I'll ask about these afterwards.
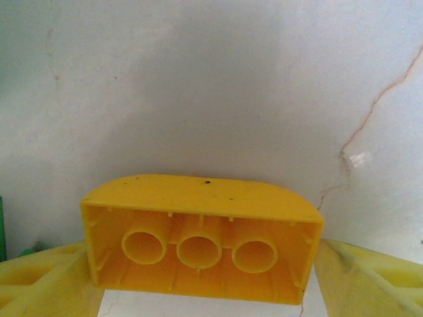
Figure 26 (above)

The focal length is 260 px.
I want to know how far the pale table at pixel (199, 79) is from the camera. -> 76 millimetres
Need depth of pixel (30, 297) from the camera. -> 56 millimetres
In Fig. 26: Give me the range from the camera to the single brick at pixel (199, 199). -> 72 millimetres
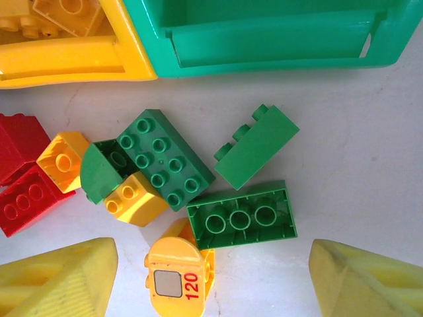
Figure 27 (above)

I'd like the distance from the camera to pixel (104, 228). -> 211 millimetres
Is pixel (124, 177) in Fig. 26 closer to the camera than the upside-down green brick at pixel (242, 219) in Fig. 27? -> Yes
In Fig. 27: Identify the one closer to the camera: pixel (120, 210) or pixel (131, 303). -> Pixel (120, 210)
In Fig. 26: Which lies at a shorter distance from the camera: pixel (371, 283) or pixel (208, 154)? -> Pixel (371, 283)
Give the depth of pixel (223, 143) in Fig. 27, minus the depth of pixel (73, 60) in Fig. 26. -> 100 millimetres
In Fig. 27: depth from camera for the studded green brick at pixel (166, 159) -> 168 millimetres
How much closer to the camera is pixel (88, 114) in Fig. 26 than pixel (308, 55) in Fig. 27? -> 43 millimetres
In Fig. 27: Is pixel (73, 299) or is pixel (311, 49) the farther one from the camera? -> Pixel (311, 49)
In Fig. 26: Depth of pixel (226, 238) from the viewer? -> 78 millimetres
